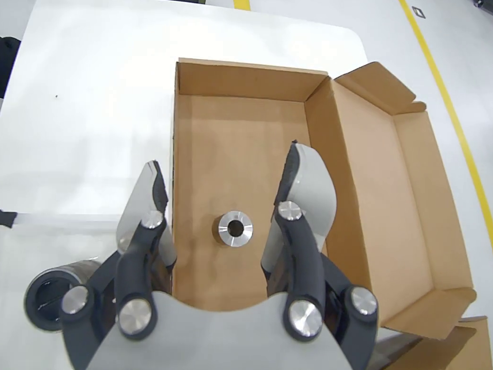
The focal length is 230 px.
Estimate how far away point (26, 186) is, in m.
0.262
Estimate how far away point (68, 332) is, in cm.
6.1
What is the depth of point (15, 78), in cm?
29.8
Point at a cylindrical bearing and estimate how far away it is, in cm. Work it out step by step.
Pixel: (232, 230)
Endpoints: (232, 210), (232, 247)
Apparent size = 247 - 210 = 37 px
Actual size ≈ 3.8 cm
Depth = focal length * actual size / apparent size = 230 * 3.8 / 37 = 23.6 cm
